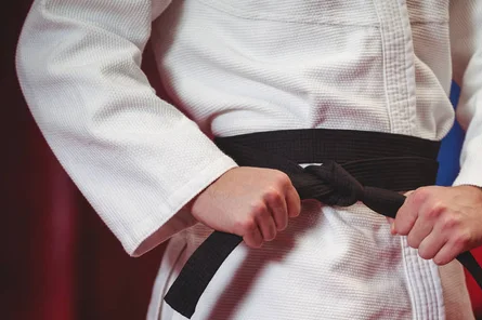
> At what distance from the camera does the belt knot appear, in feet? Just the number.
4.0
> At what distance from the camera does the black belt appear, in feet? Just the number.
4.1
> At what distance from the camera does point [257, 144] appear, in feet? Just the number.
4.2
